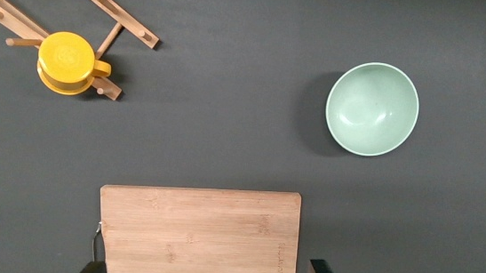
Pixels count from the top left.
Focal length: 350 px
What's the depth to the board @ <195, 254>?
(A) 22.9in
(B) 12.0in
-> (A) 22.9in
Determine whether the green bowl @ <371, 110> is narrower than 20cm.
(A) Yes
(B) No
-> (A) Yes
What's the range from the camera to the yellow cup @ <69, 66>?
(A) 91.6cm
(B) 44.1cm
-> (B) 44.1cm
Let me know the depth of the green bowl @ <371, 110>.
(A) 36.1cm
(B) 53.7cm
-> (B) 53.7cm
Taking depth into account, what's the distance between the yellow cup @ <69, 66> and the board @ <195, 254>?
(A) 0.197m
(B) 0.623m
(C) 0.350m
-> (C) 0.350m
